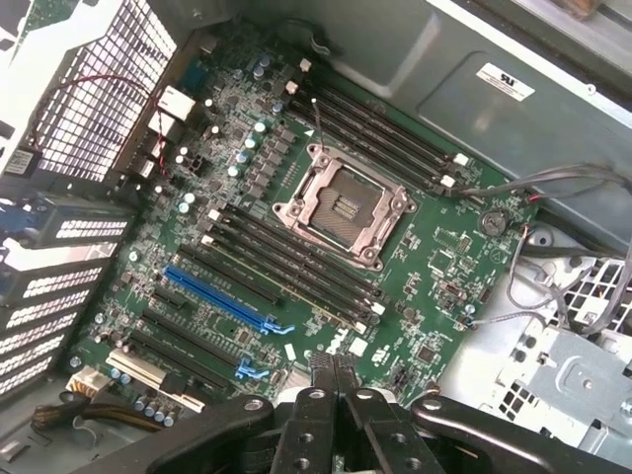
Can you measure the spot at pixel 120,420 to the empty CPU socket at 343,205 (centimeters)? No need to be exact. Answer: About 25 centimeters.
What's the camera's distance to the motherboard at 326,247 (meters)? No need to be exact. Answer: Depth: 0.32 meters.
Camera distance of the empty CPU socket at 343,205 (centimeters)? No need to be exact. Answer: Roughly 32 centimeters.
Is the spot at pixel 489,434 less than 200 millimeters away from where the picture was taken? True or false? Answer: true
